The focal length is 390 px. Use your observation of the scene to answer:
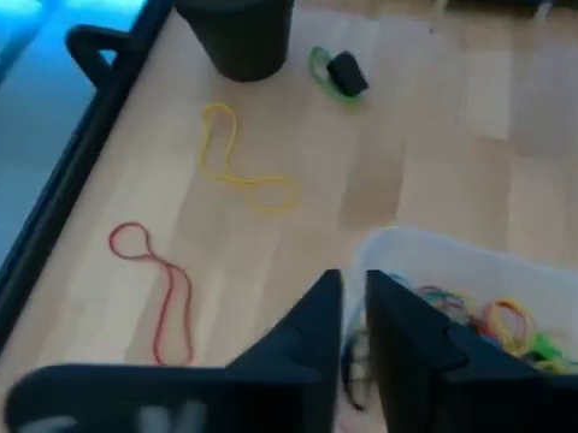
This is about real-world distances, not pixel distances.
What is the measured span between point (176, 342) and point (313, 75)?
11.11 inches

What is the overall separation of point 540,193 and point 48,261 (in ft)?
1.39

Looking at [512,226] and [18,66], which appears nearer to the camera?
[512,226]

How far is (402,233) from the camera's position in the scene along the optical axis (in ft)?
1.05

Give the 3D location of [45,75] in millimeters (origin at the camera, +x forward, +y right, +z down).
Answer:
(1361, -831, -483)

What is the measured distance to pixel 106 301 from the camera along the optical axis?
31.8 centimetres

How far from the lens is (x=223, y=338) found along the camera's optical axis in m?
0.30

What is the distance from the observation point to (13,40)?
4.797ft

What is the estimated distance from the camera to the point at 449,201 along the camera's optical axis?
1.081ft

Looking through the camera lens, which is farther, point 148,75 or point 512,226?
point 148,75

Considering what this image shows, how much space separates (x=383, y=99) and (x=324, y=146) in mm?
79

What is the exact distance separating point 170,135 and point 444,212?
0.26 meters

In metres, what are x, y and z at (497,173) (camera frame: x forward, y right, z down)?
(0.336, 0.185, -0.038)

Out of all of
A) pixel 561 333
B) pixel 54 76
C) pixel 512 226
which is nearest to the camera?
pixel 561 333

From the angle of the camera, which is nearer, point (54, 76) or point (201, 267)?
point (201, 267)

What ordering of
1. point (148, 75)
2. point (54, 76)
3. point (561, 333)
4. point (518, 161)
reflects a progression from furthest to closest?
point (54, 76)
point (148, 75)
point (518, 161)
point (561, 333)

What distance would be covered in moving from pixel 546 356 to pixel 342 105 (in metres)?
0.27

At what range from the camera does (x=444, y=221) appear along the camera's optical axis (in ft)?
1.06

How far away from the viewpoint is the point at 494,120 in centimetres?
35.9

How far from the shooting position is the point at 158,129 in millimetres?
385

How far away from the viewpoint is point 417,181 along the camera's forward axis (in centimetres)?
34.0

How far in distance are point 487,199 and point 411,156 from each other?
75 mm

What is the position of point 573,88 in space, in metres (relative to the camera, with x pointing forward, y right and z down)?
(0.366, 0.278, -0.125)
